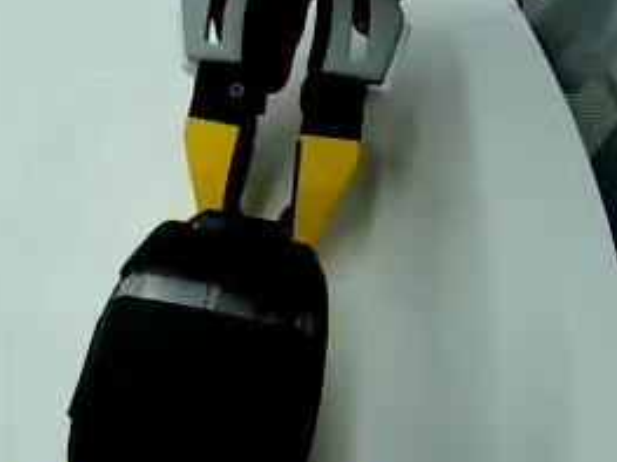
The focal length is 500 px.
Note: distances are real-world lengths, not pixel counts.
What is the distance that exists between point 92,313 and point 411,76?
22.5 cm

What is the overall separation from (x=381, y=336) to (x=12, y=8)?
33.8 cm

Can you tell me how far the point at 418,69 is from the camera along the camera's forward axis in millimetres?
296

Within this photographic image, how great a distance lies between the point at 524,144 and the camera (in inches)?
10.63

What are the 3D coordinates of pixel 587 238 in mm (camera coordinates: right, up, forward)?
(151, -3, 236)

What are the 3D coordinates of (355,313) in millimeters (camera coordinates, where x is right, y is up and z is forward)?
(19, -31, 190)

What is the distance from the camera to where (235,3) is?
0.559 ft

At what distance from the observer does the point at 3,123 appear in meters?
0.222

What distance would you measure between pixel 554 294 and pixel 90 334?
20.1cm

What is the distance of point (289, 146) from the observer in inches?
9.33

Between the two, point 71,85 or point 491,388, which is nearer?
point 491,388

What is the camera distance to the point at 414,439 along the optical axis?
16.4 cm

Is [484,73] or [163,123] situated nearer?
[163,123]

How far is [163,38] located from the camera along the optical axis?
0.282 m

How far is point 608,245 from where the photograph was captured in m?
0.237

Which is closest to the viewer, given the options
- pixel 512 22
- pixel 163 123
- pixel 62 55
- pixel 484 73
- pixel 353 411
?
pixel 353 411

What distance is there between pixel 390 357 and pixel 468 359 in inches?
1.31

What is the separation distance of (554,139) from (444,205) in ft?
0.367

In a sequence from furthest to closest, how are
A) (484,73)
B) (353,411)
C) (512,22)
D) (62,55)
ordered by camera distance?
(512,22), (484,73), (62,55), (353,411)

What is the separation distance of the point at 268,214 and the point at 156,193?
50mm

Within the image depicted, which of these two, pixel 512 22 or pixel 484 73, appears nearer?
pixel 484 73

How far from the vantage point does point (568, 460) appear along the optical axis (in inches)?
6.55

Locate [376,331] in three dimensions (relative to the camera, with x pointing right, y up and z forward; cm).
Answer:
(2.7, -3.8, 18.6)
